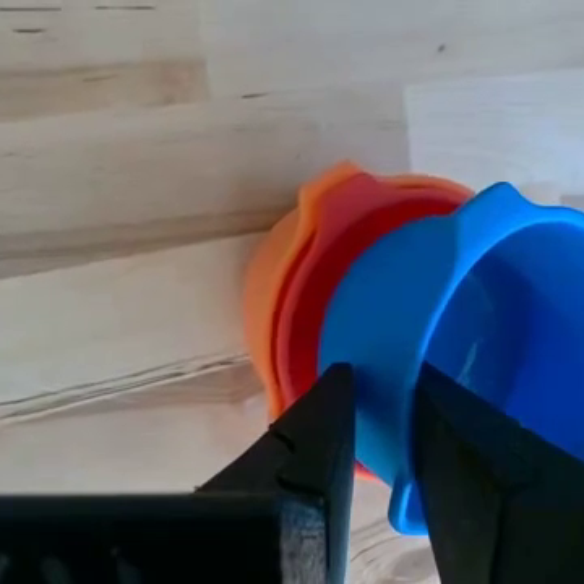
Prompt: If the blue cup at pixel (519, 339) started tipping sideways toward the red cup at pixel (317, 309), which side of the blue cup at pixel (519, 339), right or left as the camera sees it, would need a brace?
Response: left

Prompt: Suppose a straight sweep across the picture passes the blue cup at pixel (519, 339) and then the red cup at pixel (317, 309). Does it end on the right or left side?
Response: left

